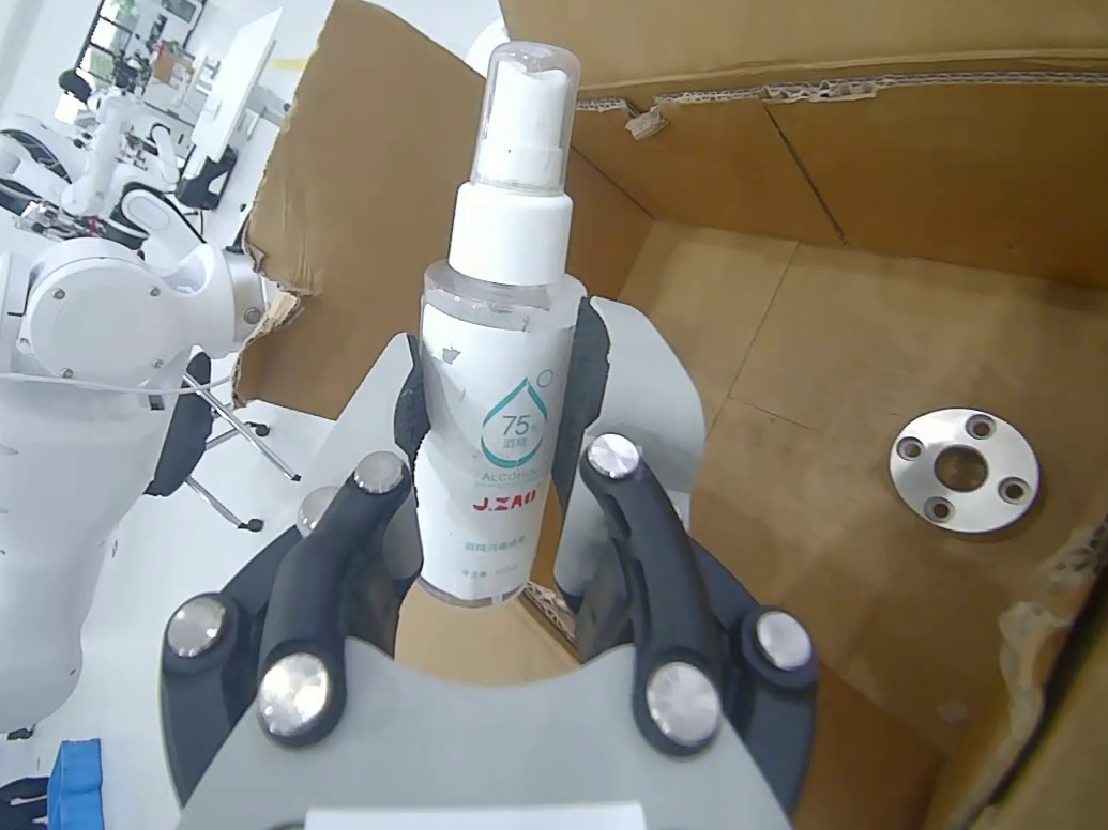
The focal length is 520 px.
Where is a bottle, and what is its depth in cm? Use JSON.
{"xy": [500, 306], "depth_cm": 11.2}
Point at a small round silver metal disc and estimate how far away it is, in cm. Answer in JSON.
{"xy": [961, 466], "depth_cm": 23.1}
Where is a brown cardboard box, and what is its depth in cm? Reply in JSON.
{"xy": [904, 55], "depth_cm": 15.4}
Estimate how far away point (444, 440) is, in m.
0.125
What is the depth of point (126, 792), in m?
2.441
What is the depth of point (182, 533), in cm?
273.3
